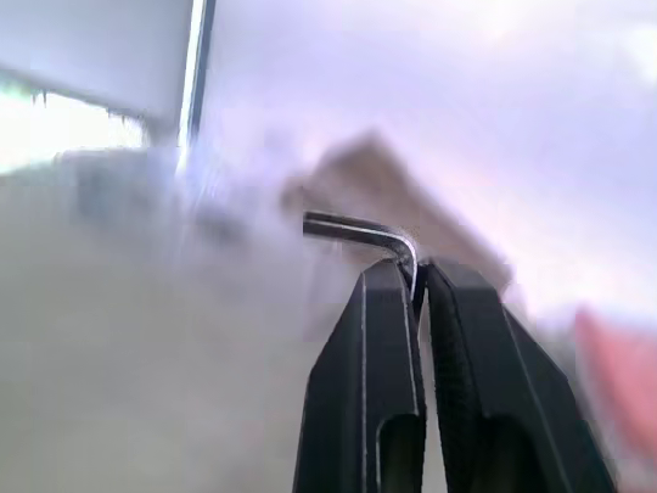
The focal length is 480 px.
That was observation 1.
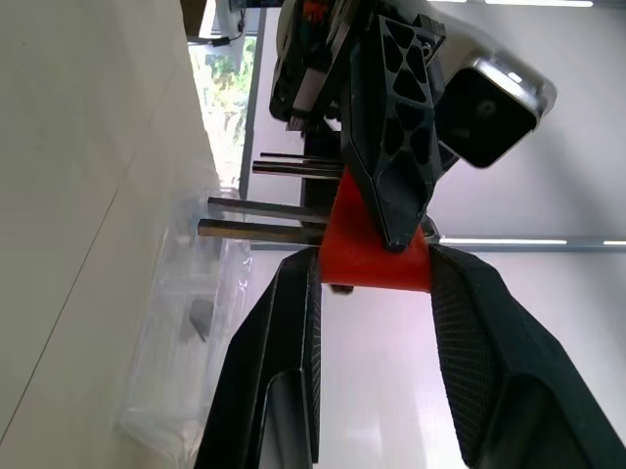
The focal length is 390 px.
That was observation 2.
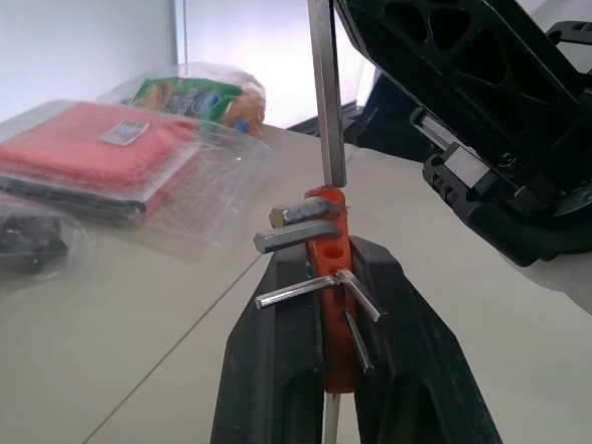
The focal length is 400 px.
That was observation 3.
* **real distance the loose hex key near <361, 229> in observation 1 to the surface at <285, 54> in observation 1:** 784 mm
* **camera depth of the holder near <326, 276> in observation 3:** 73 mm
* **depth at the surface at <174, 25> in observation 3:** 911 mm
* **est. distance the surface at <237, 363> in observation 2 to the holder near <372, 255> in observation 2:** 46 mm
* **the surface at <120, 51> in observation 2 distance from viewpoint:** 451 mm
